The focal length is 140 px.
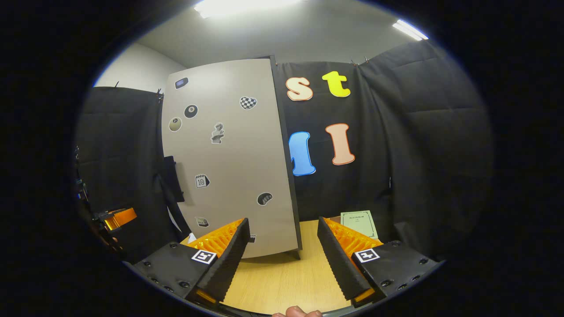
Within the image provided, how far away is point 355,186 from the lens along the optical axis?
887 mm

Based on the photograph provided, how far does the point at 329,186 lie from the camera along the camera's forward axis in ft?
2.96

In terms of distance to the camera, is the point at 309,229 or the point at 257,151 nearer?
the point at 257,151

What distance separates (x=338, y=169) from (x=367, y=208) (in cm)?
42.5

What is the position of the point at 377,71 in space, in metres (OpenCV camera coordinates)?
(0.702, -0.765, 0.644)

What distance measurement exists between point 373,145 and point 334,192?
0.46 meters

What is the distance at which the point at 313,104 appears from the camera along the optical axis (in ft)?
2.94

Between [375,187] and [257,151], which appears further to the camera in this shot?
[375,187]

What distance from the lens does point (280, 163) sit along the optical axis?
39.3cm

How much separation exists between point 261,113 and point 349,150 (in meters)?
0.73

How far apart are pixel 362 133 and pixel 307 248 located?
89.2cm

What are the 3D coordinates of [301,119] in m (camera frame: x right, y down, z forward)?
(0.123, -0.322, 0.902)

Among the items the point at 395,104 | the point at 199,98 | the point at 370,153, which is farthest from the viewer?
the point at 370,153

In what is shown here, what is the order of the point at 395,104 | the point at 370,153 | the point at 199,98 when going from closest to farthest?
the point at 199,98 < the point at 395,104 < the point at 370,153

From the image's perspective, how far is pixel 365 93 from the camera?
0.82m

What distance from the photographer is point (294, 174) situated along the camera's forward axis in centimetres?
90.0

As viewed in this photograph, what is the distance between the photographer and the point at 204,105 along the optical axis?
1.021 ft

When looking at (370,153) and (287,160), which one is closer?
(287,160)

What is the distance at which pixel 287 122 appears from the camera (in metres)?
0.90

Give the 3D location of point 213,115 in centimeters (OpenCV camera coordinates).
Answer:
(-18.6, -14.1, 32.3)

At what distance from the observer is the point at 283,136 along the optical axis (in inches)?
15.22

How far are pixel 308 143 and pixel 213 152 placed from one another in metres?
0.67

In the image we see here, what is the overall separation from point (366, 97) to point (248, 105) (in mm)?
946
